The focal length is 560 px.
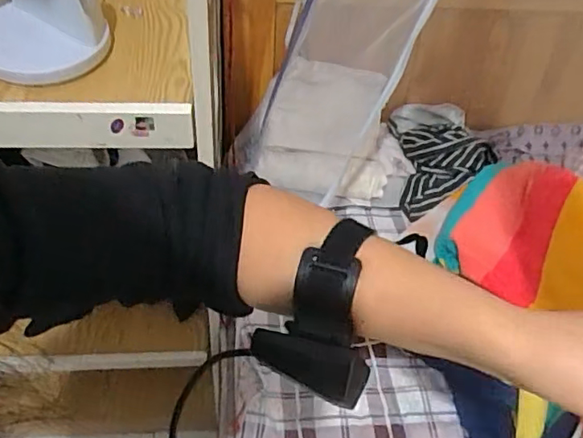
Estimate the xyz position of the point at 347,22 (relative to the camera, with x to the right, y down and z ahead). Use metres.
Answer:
(0.117, -0.406, 1.162)

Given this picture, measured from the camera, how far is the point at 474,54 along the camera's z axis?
1.286 m

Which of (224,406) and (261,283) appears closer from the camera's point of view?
(261,283)

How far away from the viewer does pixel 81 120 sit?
22.99 inches

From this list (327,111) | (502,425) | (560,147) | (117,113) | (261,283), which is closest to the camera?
(261,283)

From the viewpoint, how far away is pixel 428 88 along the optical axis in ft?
4.427

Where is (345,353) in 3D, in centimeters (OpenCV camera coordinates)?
(3.1, 7.7, 32.2)

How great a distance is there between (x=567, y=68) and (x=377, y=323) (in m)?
1.234

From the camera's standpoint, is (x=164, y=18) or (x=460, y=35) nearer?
(x=164, y=18)

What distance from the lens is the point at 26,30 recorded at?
63.7 centimetres

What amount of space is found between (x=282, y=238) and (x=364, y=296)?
0.060 metres

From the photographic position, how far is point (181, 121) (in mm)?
603

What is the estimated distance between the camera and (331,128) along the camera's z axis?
1.137 m

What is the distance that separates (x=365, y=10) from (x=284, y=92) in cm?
23.8

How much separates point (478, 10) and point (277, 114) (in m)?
0.487

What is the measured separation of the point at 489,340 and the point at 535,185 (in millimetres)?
752

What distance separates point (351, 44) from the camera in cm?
117.6

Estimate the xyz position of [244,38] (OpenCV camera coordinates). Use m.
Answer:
(-0.101, -0.392, 1.216)

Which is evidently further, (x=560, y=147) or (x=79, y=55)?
(x=560, y=147)

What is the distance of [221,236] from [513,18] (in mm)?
1121

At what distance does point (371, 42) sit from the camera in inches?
45.46

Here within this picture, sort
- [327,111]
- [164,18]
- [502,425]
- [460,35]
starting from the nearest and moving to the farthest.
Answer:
1. [164,18]
2. [502,425]
3. [327,111]
4. [460,35]

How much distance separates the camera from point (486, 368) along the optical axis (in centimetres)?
30.0
